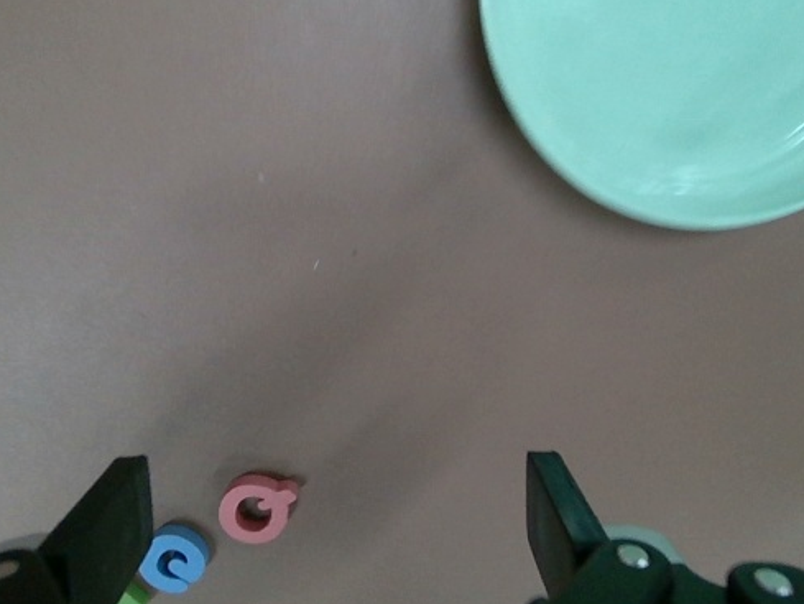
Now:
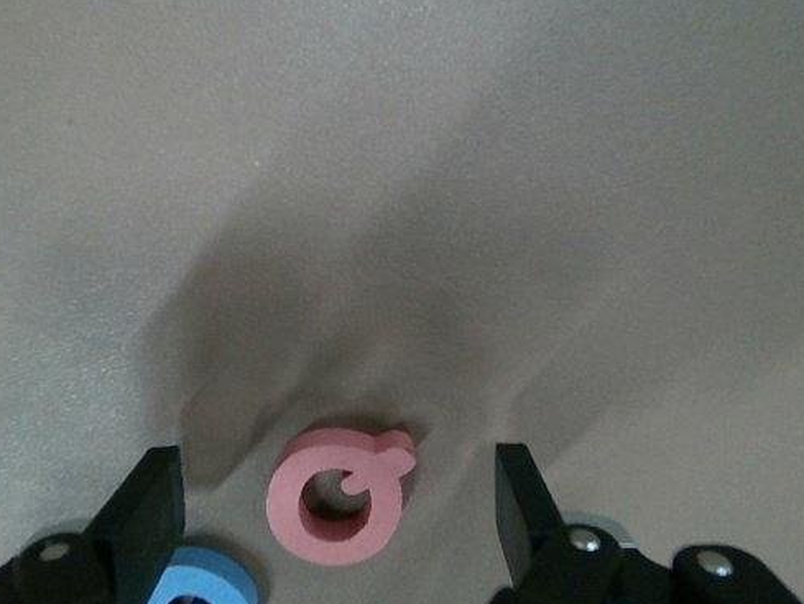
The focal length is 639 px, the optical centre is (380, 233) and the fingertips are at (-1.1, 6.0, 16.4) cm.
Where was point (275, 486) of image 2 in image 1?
[224, 501]
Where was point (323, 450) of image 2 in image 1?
[250, 487]
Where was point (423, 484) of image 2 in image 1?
[300, 509]
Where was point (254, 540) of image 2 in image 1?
[210, 525]
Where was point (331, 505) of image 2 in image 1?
[251, 513]
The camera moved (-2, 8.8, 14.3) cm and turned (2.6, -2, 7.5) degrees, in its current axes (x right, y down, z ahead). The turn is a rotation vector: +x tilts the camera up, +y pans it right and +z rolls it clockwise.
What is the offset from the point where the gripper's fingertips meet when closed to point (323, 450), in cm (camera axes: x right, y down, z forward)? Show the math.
Same point in image 1: (250, 487)
Lens distortion: small
Corrected for the turn = (250, 487) rotated by (-2.6, 2, -7.5) degrees = (307, 533)
Disparity in y = 533 - 450 = 83 px
Pixels from centre = 533 - 233 = 300 px
Depth = (focal length × move down - pixels from centre × move ahead) / disparity = (639 × 8.8 - 300 × 14.3) / 83 = (5623.2 - 4290) / 83 = 1333.2 / 83 = 16.1 cm
Right of the camera = (x - centre x) × depth / focal length = (323 - 380) × 16.1 / 639 = -1.4 cm
Down from the camera = (y - centre y) × depth / focal length = (450 - 233) × 16.1 / 639 = 5.5 cm
Offset = (right, down, depth) - fingertips = (-1.4, 5.5, 16.1) - (-1.1, 6.0, 16.4) = (-0.3, -0.5, -0.3) cm
Between the fingers? yes
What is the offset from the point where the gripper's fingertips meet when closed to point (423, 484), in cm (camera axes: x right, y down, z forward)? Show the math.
Same point in image 1: (300, 509)
Lens distortion: too large to triangulate
Depth ≈ 16.0 cm
Right of the camera = (x - centre x) × depth / focal length = (423 - 380) × 16.0 / 639 = 1.1 cm
Down from the camera = (y - centre y) × depth / focal length = (484 - 233) × 16.0 / 639 = 6.3 cm
Offset = (right, down, depth) - fingertips = (1.1, 6.3, 16.0) - (-1.1, 6.0, 16.4) = (2.2, 0.3, -0.4) cm
Between the fingers? maybe
